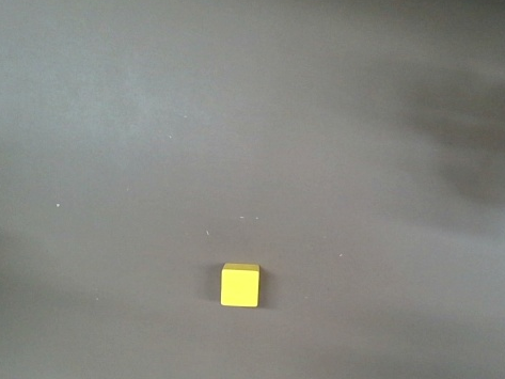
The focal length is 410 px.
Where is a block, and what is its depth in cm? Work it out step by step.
Location: (241, 284)
Edges: (238, 307), (241, 263)
Size in pixels = √((241 − 238)² + (307 − 263)²) = 44 px
Physical size ≈ 6.0 cm
Distance from the camera = focal length × physical size / size in pixels = 410 × 6.0 / 44 = 55.9 cm
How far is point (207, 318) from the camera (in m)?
0.612
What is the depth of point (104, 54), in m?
0.562
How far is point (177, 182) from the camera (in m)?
0.584
